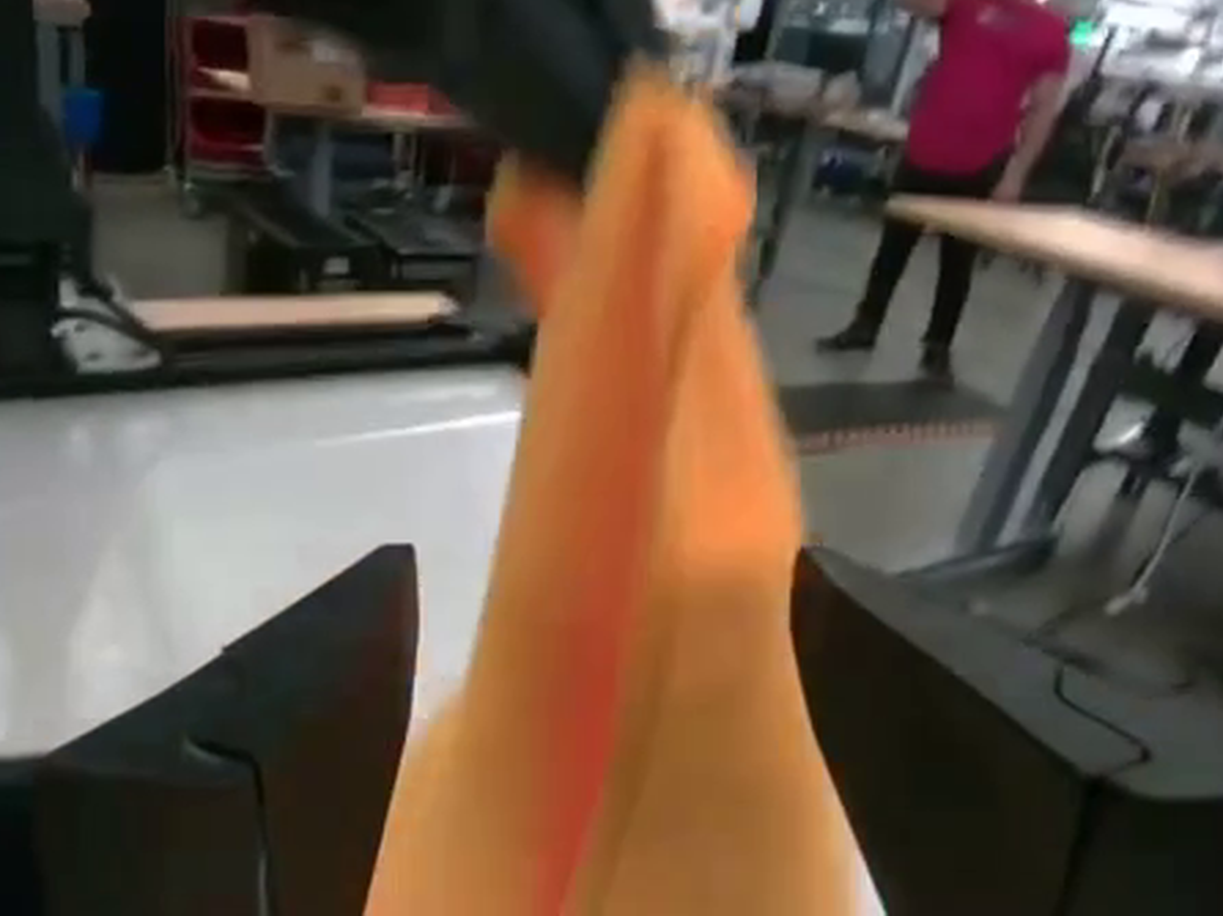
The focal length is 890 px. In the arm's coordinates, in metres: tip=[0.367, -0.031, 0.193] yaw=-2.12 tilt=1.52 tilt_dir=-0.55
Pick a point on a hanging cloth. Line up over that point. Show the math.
Hanging cloth: at (640, 423)
Going straight down, the gripper lands at: (604, 576)
Gap right in the image ≈ 0.002 m
Gap up in the image ≈ 0.005 m
Image right, in the arm's axes = (cos(yaw), sin(yaw)) = (cos(-2.12), sin(-2.12)) = (-0.522, -0.853)
Image up, in the arm's axes = (-sin(yaw), cos(yaw)) = (0.853, -0.522)
Move = gap right · image right + gap up · image up = 0.002 · (-0.522, -0.853) + 0.005 · (0.853, -0.522) = (0.003, -0.004) m
Goal = tip + move = (0.367, -0.031) + (0.003, -0.004) = (0.370, -0.035) m
Distance to move = √(0.003² + (-0.004)²) = 0.005 m
Lined up before moving (within 0.02 m)? 0.005 < 0.02, so yes
